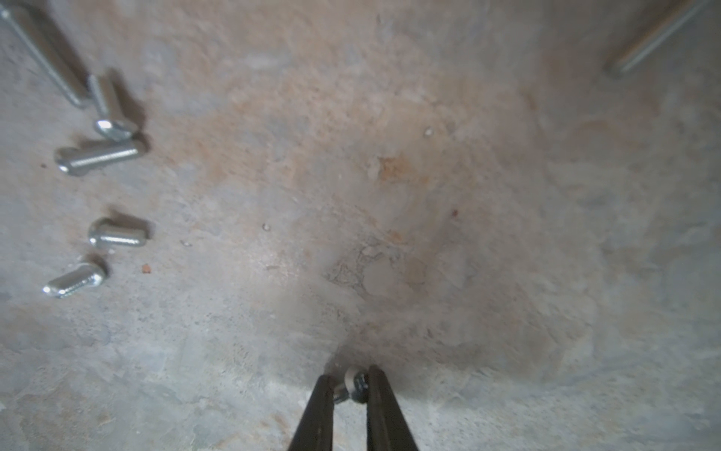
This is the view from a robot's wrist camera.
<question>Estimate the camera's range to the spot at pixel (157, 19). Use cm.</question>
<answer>6.3 centimeters.</answer>
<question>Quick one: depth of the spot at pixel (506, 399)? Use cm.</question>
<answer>Around 9.4 centimeters.</answer>
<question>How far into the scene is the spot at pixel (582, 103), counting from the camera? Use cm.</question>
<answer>About 6.2 centimeters from the camera.</answer>
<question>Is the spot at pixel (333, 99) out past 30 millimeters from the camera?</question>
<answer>Yes.</answer>
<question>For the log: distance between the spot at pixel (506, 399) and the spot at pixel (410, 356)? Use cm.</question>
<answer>I'd say 4.0 centimeters.</answer>
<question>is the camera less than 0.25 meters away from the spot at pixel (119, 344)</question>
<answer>Yes.</answer>
